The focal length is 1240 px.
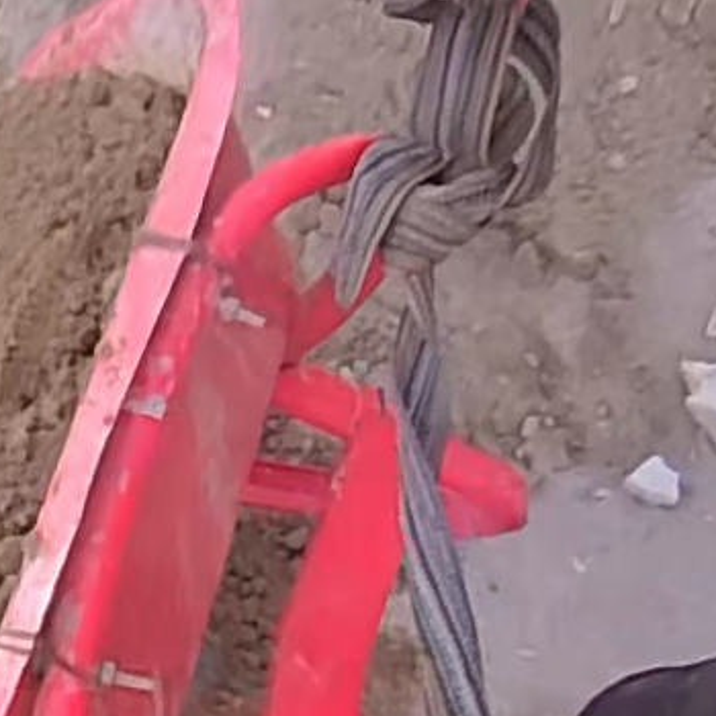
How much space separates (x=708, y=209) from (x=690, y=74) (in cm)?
19.5

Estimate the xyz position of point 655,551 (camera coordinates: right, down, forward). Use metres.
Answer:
(0.354, 0.230, 1.469)

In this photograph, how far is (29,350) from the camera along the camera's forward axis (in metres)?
0.60

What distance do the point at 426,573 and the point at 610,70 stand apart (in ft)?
4.13

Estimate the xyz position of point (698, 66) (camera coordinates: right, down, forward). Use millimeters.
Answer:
(442, -378, 1619)

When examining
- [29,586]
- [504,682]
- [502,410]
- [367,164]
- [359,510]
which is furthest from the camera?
[502,410]

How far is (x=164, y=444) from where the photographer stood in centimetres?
61.2

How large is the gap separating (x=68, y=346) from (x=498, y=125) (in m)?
0.23

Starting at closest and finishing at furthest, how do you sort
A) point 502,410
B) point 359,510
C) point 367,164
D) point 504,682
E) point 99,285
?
point 367,164 → point 99,285 → point 359,510 → point 504,682 → point 502,410

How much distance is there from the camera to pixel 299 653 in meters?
0.80

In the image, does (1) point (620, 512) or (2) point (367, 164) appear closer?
(2) point (367, 164)

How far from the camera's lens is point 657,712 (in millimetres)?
843

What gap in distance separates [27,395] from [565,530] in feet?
3.26

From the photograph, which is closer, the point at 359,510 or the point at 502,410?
the point at 359,510

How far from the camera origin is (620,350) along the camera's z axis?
1539 mm

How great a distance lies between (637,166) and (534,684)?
65.1cm

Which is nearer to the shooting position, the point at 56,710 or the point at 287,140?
the point at 56,710

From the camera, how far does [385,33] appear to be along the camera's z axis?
5.245 feet

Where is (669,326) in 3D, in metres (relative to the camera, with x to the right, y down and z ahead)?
(0.386, -0.039, 1.537)

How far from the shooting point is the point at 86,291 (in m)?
0.62

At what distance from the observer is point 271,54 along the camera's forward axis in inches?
64.03

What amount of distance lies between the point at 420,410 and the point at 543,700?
917 millimetres

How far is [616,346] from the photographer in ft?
5.05
